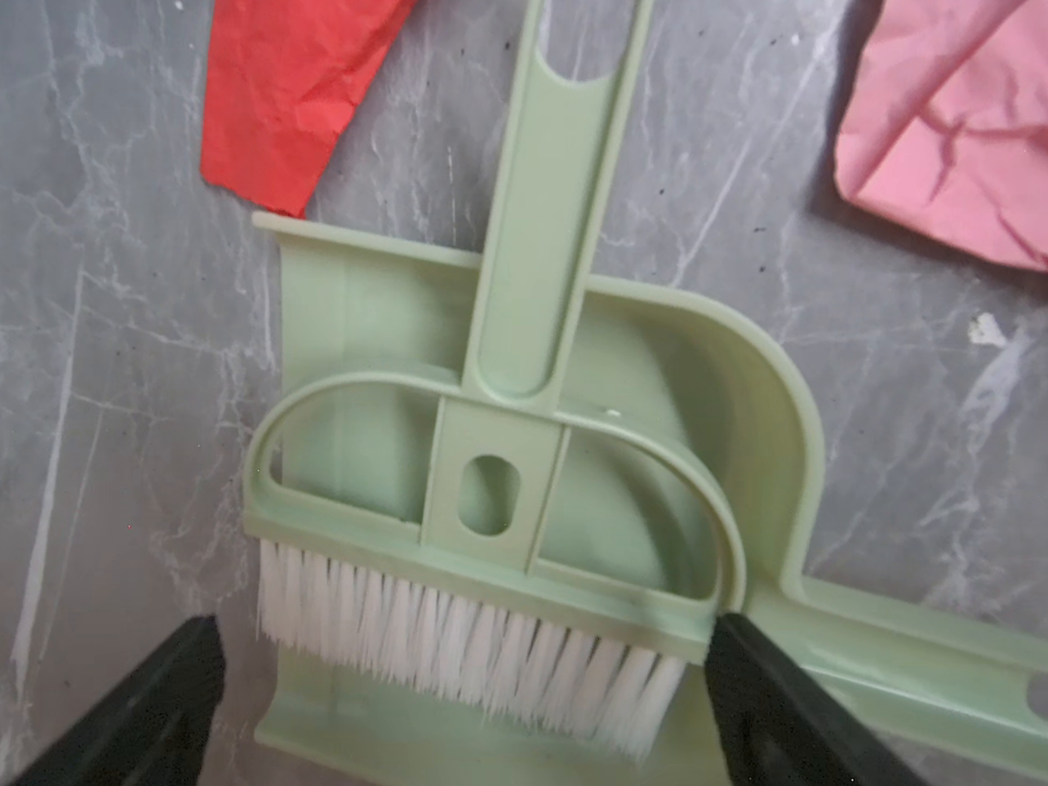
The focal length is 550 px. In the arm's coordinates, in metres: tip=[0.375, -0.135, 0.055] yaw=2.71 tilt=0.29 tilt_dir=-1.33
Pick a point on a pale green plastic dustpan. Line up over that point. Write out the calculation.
Pale green plastic dustpan: at (439, 376)
Where the gripper would land: (486, 547)
Gap right in the picture ≈ -0.009 m
Gap up in the picture ≈ 0.040 m
Picture right, in the arm's axes = (cos(yaw), sin(yaw)) = (cos(2.71), sin(2.71)) = (-0.908, 0.418)
Picture up, in the arm's axes = (-sin(yaw), cos(yaw)) = (-0.418, -0.908)
Move = gap right · picture right + gap up · picture up = -0.009 · (-0.908, 0.418) + 0.040 · (-0.418, -0.908) = (-0.009, -0.040) m
Target = tip + move = (0.375, -0.135) + (-0.009, -0.040) = (0.366, -0.175) m
Distance to move = √((-0.009)² + (-0.040)²) = 0.041 m
Lined up to begin with (within 0.02 m)? 0.041 ≥ 0.02, so no
